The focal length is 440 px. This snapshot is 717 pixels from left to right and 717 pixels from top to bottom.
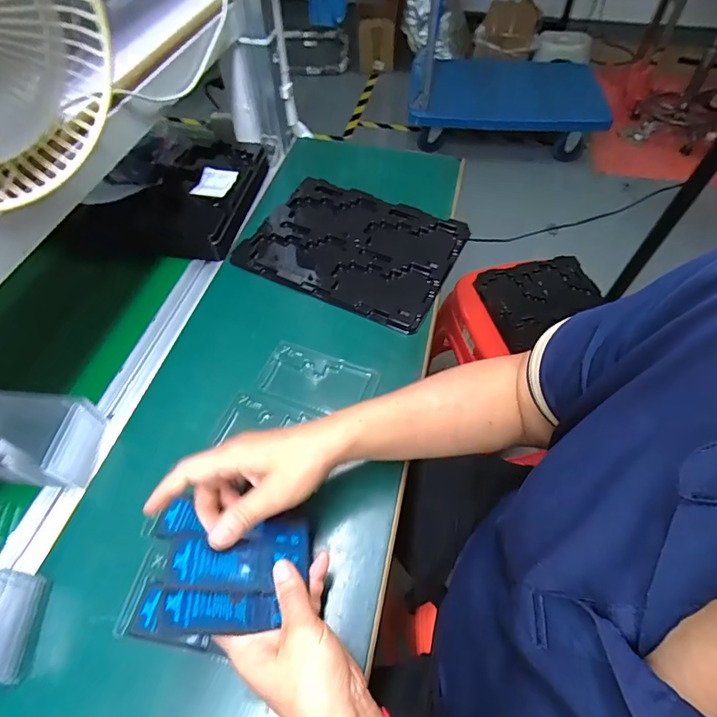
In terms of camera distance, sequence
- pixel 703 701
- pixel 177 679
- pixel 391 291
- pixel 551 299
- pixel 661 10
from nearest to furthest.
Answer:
1. pixel 703 701
2. pixel 177 679
3. pixel 391 291
4. pixel 551 299
5. pixel 661 10

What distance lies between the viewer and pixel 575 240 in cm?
101.8

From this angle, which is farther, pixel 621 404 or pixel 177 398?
pixel 177 398

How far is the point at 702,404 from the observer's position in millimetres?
205

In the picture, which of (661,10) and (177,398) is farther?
(661,10)

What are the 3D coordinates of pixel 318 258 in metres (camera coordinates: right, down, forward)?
(-0.054, -0.136, 0.606)

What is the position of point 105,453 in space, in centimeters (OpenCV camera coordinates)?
(-25.5, 9.6, 44.7)

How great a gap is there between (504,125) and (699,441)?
75.66 inches

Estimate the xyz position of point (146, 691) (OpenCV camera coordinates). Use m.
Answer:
(-0.163, 0.256, 0.341)

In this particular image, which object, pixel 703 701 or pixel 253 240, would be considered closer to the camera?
pixel 703 701

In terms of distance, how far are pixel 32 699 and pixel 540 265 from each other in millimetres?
967

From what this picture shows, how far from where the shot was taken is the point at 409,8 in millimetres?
2214

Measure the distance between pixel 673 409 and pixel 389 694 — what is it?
0.502 metres

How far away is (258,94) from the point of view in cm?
68.1

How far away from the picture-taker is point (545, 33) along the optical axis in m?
2.099

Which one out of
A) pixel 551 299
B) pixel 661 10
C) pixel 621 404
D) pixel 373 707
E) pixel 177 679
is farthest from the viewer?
pixel 661 10

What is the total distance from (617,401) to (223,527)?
27.5cm

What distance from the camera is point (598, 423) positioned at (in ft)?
0.874

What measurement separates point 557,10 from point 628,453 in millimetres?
2679

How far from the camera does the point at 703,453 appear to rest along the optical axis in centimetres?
17.9

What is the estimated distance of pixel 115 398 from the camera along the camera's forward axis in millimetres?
495

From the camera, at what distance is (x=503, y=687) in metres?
0.262

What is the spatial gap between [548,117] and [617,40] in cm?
88.4
